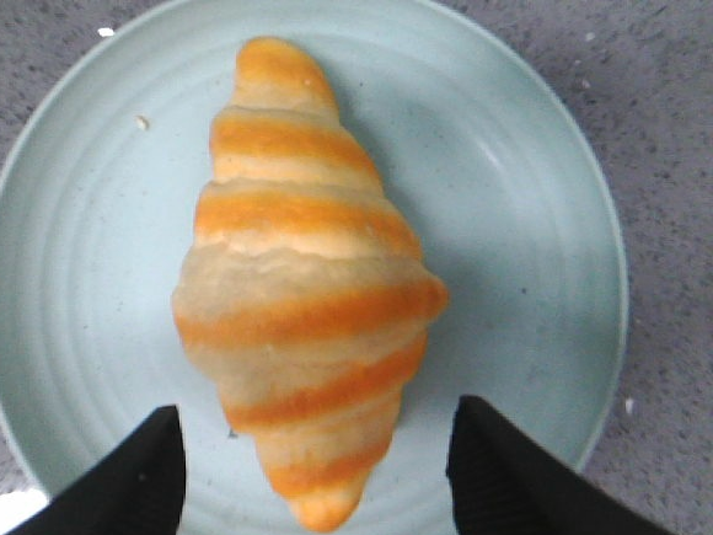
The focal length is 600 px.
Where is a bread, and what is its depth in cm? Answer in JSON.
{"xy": [307, 298], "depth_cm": 16.0}
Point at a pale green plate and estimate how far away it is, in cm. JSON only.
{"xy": [489, 169], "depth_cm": 21.1}
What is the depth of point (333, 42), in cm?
20.8
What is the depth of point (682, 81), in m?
0.228
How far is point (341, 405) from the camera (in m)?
0.169
